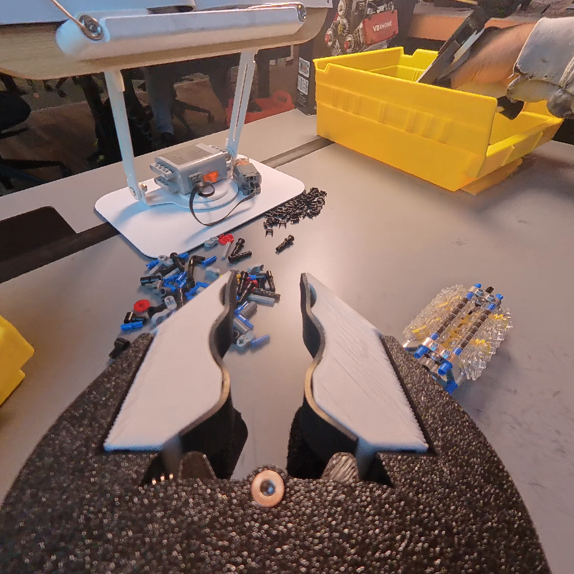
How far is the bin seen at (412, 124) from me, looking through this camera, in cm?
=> Around 39.0 cm
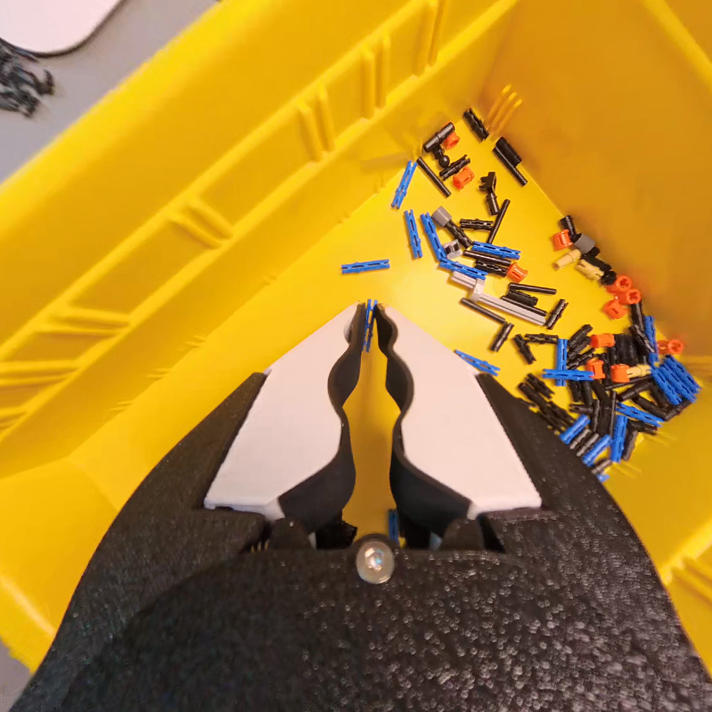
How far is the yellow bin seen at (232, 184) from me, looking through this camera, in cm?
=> Around 10.0 cm
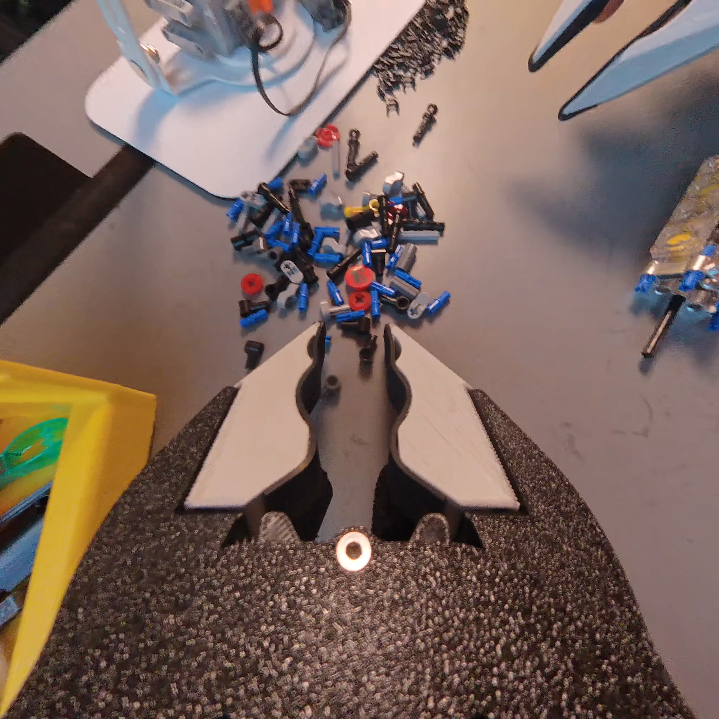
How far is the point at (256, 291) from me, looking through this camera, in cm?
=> Around 17.4 cm
